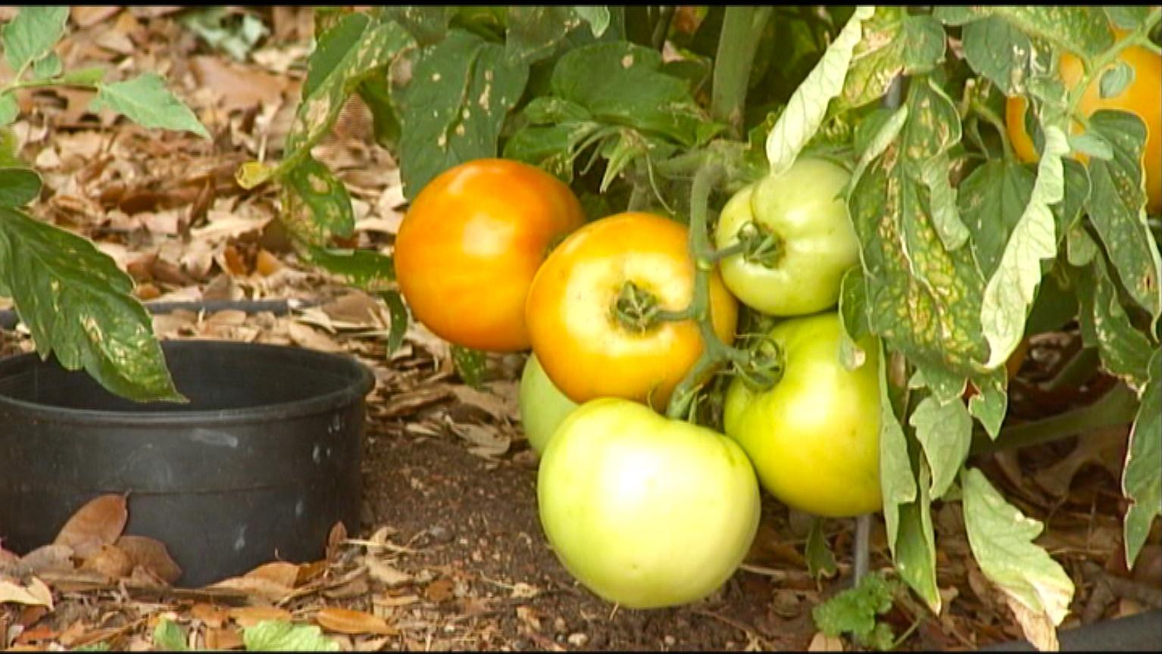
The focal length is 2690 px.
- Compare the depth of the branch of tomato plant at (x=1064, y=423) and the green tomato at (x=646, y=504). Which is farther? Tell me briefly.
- The branch of tomato plant is deeper.
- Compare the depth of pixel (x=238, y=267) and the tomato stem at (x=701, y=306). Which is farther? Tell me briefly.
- Pixel (x=238, y=267) is deeper.
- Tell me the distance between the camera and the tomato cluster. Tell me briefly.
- 0.951 meters.
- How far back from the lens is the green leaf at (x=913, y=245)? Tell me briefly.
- The camera is 0.884 meters from the green leaf at (x=913, y=245).
